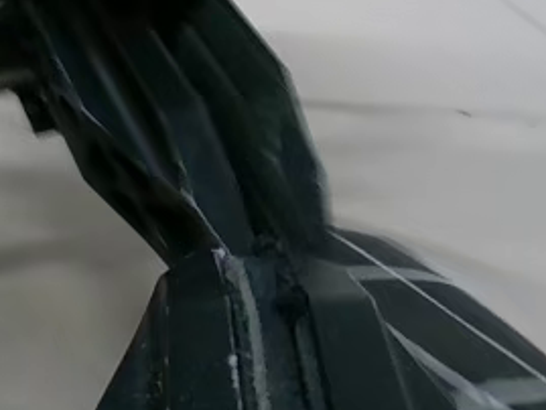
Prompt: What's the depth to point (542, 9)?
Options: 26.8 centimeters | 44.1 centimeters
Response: 44.1 centimeters

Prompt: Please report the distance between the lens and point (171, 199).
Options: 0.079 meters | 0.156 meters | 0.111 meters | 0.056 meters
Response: 0.111 meters

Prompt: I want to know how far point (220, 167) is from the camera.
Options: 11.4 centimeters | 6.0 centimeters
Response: 11.4 centimeters

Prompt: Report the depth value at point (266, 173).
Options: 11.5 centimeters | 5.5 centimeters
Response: 11.5 centimeters

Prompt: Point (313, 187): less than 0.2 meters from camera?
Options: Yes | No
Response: Yes

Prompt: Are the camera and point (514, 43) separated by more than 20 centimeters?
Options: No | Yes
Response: Yes

